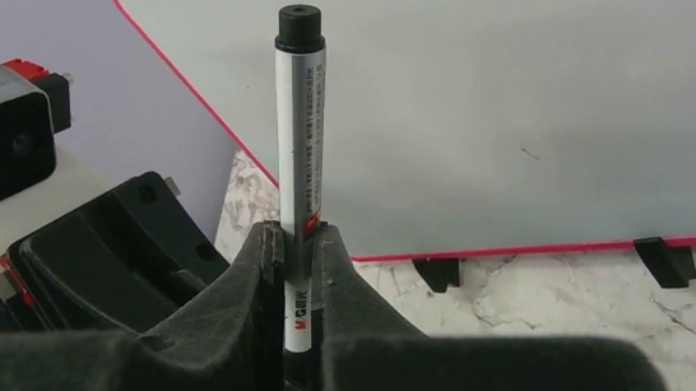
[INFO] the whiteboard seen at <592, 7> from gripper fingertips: 15 cm
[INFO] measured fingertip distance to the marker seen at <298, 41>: 6 cm
